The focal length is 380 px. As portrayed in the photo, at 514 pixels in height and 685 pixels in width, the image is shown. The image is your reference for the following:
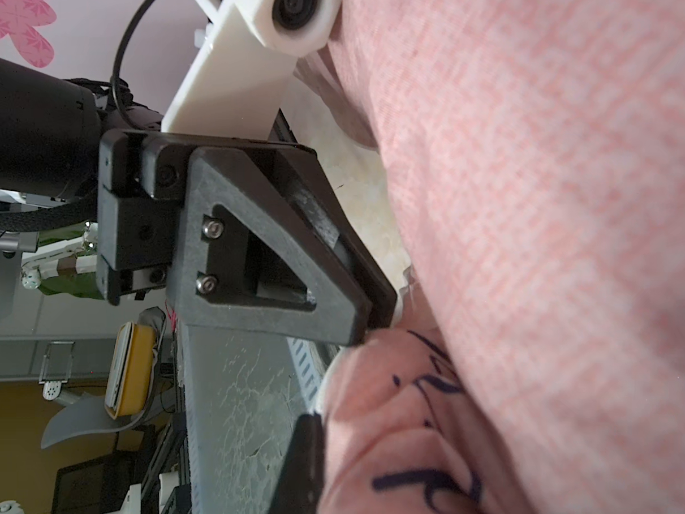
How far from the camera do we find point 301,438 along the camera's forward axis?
0.086 m

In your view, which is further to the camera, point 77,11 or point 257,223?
point 77,11

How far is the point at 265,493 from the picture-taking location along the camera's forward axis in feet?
1.382

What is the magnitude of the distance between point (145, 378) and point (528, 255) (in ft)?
4.362

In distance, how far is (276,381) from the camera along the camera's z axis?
0.432 meters

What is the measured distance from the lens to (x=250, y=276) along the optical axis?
0.157 meters

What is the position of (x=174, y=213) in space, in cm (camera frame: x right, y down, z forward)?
(-6.7, -1.6, 14.8)

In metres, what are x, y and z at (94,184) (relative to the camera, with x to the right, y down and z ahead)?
(-0.129, -0.035, 0.191)

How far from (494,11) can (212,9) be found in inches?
4.79

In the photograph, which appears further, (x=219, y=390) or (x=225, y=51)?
(x=219, y=390)

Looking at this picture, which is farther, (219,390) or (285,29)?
(219,390)

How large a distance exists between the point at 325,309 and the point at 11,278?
1.073m

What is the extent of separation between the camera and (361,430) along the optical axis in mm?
70

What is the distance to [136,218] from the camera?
0.140 metres

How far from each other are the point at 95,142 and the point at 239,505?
1.434 feet

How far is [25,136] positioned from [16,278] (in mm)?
972

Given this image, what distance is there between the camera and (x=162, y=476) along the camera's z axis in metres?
0.743

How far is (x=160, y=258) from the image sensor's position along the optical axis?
0.153 m

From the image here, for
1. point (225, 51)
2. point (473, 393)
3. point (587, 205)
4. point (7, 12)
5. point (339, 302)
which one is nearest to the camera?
point (587, 205)

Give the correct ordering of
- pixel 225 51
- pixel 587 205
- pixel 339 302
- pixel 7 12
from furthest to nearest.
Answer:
pixel 7 12
pixel 225 51
pixel 339 302
pixel 587 205

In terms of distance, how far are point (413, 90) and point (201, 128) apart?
0.372 feet

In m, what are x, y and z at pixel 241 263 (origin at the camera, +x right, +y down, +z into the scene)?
(-0.040, 0.002, 0.150)

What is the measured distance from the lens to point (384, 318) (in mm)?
130
